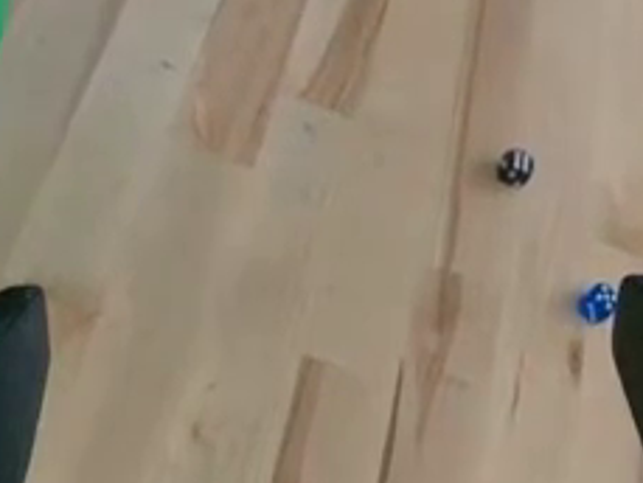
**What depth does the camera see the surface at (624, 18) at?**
The surface at (624, 18) sits 561 millimeters from the camera.

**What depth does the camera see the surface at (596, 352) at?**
The surface at (596, 352) sits 448 millimeters from the camera.

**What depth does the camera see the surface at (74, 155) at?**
The surface at (74, 155) sits 403 millimeters from the camera.

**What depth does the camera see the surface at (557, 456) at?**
The surface at (557, 456) sits 418 millimeters from the camera.

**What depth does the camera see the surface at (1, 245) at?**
The surface at (1, 245) sits 376 millimeters from the camera.

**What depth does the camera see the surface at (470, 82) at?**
The surface at (470, 82) sits 498 millimeters from the camera.

